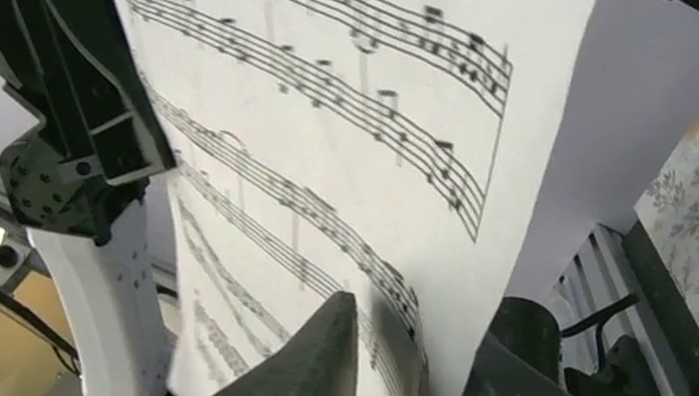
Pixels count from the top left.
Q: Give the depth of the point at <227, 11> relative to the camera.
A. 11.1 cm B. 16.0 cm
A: B
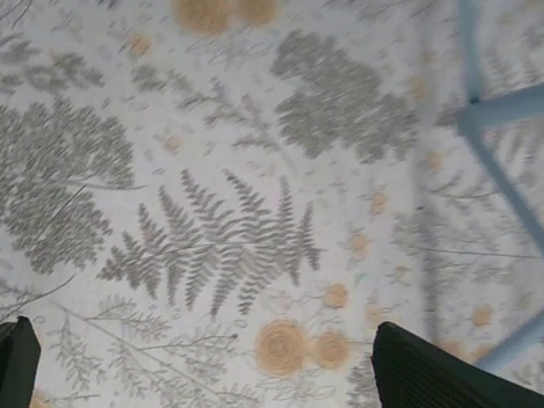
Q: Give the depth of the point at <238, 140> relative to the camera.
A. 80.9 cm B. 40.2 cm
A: B
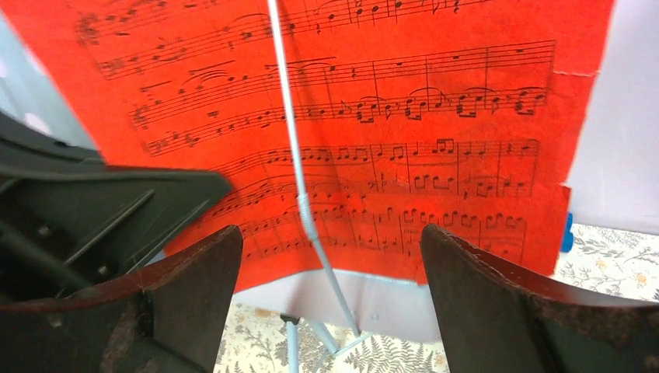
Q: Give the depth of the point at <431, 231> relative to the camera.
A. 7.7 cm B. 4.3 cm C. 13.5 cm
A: C
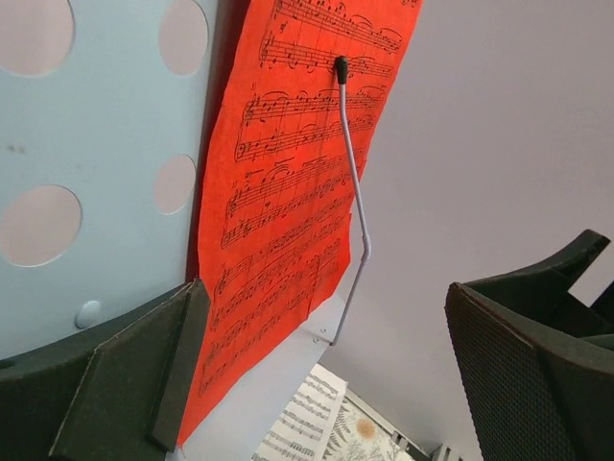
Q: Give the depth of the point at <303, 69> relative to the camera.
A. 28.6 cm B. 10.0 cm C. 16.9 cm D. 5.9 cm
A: C
